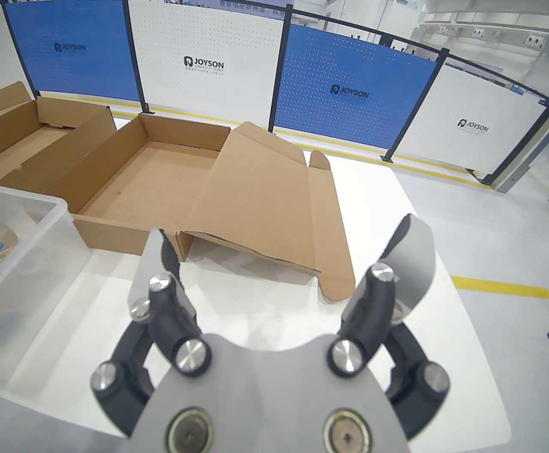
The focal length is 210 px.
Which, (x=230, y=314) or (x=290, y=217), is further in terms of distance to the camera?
(x=290, y=217)

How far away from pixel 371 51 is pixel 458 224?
175.0 cm

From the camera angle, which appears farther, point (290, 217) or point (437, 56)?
point (437, 56)

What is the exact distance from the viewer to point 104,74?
6.839 ft

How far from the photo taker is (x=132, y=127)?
17.20 inches

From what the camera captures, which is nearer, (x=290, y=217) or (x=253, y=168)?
(x=290, y=217)

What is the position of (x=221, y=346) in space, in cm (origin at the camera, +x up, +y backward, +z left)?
(-3.8, -6.0, 1.6)

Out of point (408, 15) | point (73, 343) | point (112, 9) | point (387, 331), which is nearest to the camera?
point (387, 331)

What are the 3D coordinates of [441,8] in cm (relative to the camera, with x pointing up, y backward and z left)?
(262.0, -223.6, -208.4)

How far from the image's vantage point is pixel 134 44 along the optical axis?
1.887 meters

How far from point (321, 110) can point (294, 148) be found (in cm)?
201.4

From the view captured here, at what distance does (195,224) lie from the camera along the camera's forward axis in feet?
0.880

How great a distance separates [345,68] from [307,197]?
2.131 m

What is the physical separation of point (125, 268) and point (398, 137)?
2800mm

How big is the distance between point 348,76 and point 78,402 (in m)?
2.545

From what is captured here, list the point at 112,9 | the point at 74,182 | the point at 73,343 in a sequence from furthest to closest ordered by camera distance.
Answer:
the point at 112,9
the point at 74,182
the point at 73,343

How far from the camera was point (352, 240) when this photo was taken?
38.2cm

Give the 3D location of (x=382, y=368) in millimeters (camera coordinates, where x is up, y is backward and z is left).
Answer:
(-186, -245, -135)

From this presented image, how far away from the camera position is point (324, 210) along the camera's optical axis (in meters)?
0.419

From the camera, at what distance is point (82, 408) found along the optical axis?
0.578 ft

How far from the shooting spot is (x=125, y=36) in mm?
1831

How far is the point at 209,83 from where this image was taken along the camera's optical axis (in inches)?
83.63

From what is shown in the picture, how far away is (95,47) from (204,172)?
2777 millimetres
